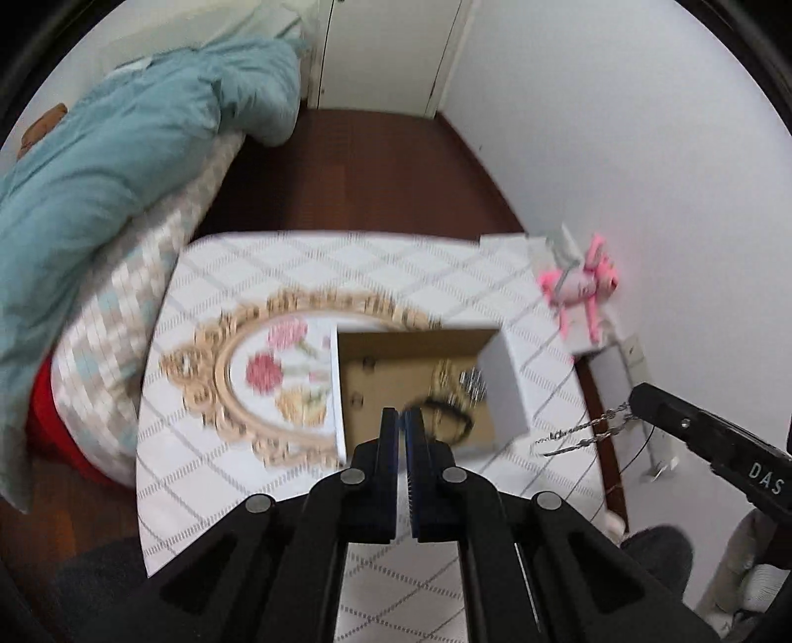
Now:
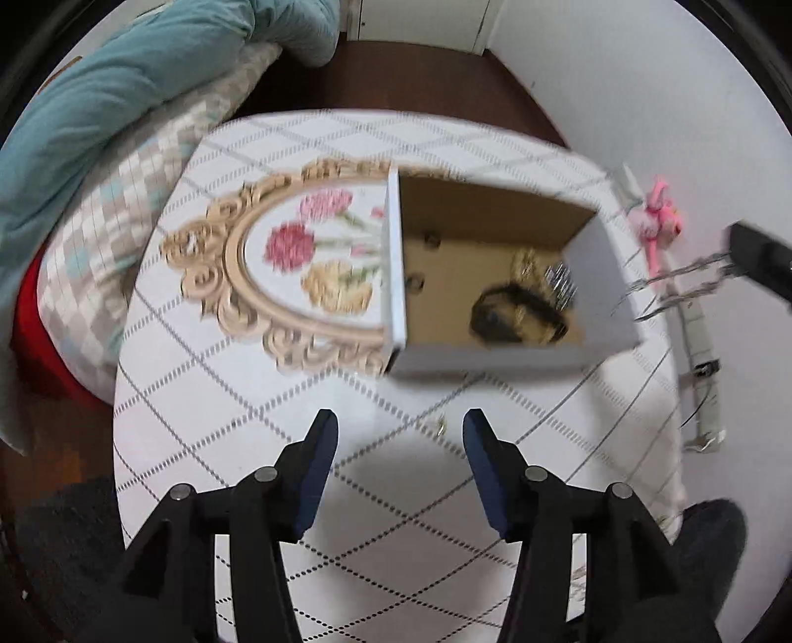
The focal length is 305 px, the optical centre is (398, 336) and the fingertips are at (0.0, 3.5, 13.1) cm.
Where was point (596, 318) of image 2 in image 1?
[500, 411]
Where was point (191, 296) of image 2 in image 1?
[192, 409]
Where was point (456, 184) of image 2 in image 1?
[378, 333]
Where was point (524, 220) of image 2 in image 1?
[439, 343]
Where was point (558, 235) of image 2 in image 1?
[470, 347]
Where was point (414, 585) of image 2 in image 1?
[377, 609]
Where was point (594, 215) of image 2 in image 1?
[496, 331]
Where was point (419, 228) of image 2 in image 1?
[358, 355]
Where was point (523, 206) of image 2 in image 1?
[435, 335]
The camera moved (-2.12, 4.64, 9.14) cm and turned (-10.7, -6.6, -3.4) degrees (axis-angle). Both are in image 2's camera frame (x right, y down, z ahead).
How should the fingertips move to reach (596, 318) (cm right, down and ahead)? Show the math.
In image 1: (500, 411)
Lens distortion: too large to triangulate
Estimated depth ≈ 21.4 cm
Right of the camera ≈ 16.4 cm
Down from the camera ≈ -1.5 cm
Offset = (right, down, depth) - fingertips = (16.4, -1.5, 21.4) - (0.0, 3.5, 13.1) = (16.4, -5.0, 8.3) cm
Between the fingers? no
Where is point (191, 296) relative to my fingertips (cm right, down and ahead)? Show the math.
In image 1: (192, 409)
Lens distortion: too large to triangulate
Estimated depth ≈ 20.3 cm
Right of the camera ≈ -16.7 cm
Down from the camera ≈ -3.2 cm
Offset = (right, down, depth) - fingertips = (-16.7, -3.2, 20.3) - (0.0, 3.5, 13.1) = (-16.7, -6.7, 7.2) cm
Between the fingers? no
